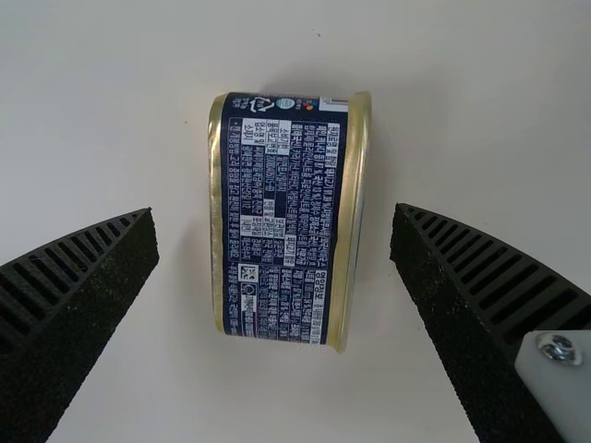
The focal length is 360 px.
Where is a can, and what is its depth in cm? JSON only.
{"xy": [288, 154], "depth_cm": 11.5}
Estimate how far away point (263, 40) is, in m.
0.15
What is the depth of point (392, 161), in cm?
17.3
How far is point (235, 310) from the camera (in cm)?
13.4
